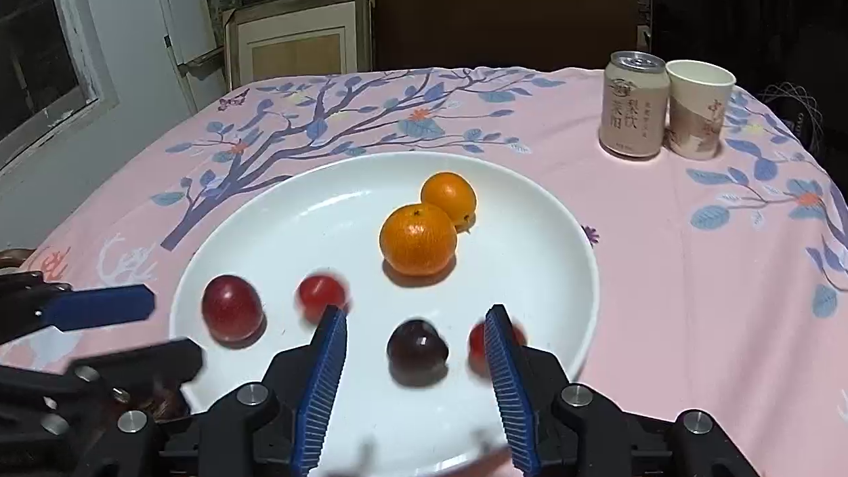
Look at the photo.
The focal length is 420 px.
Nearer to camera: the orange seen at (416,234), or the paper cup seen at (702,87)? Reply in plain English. The orange is nearer the lens.
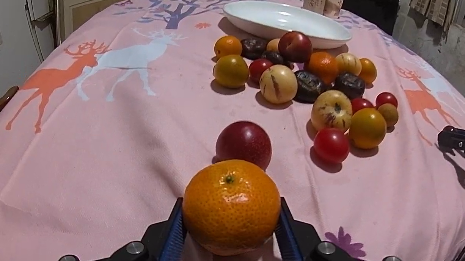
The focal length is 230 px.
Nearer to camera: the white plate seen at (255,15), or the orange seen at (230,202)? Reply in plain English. The orange is nearer the lens.
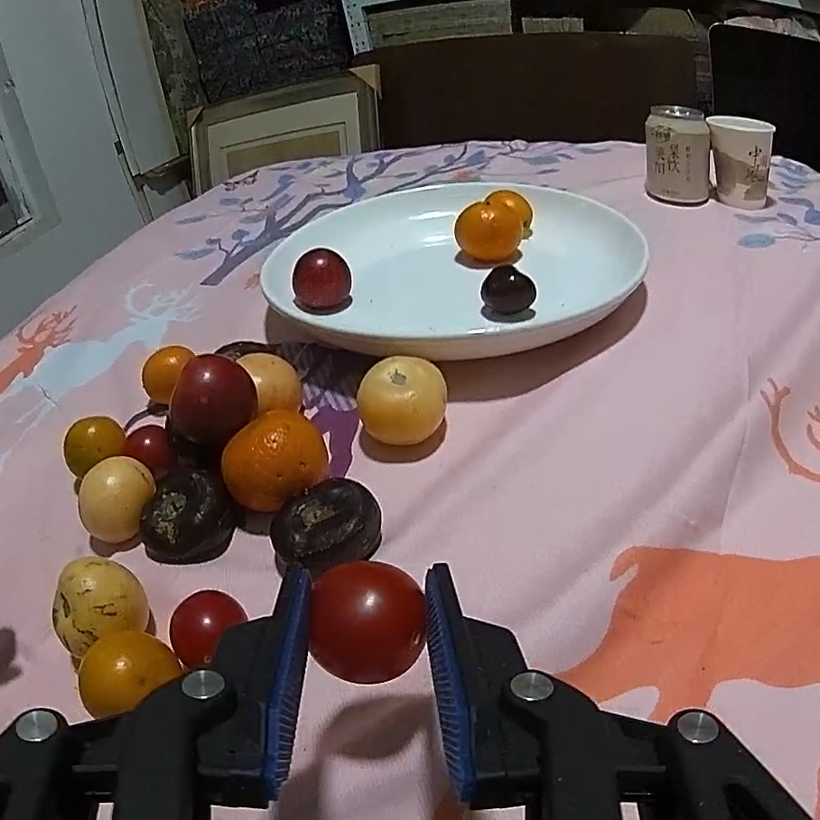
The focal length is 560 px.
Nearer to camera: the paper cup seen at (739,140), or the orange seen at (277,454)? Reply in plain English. The orange is nearer the lens.
